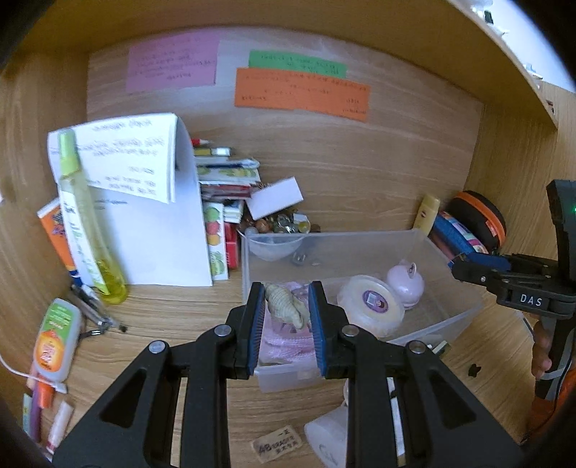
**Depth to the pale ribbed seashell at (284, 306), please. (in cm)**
about 11.8 centimeters

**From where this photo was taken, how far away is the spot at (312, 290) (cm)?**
about 11.1 centimeters

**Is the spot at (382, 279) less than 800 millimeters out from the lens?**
yep

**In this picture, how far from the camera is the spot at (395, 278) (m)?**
about 0.255 meters

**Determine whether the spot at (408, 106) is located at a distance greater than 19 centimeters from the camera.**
yep

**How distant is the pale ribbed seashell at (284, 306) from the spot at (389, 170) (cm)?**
about 35.2 centimeters

